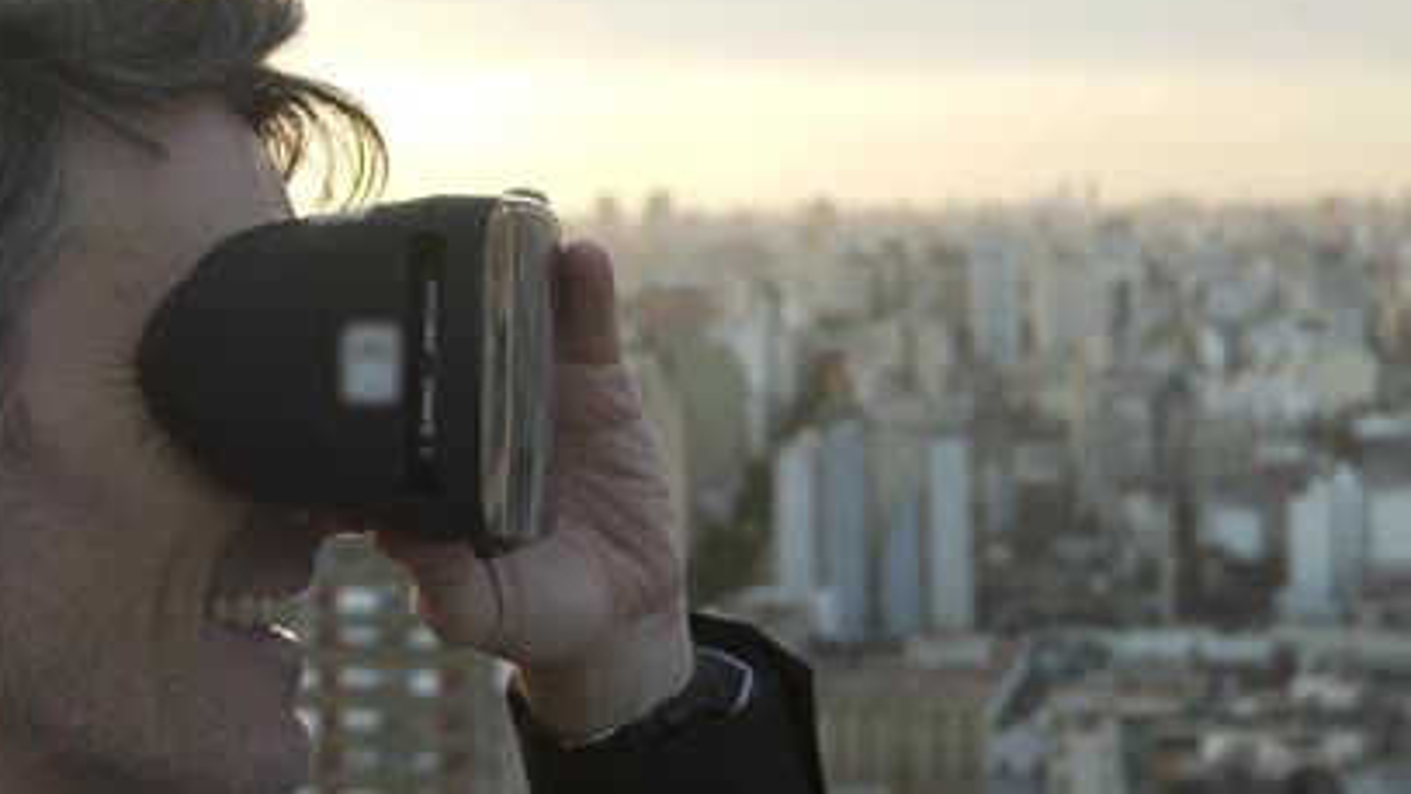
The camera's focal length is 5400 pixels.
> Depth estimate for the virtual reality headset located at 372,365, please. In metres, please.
1.47 metres.
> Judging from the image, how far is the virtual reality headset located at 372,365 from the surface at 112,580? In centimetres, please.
11 centimetres.
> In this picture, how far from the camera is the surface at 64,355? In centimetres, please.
152 centimetres.
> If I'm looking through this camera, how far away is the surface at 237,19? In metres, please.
1.56 metres.
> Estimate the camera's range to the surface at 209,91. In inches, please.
61 inches.
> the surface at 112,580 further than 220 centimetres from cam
No.
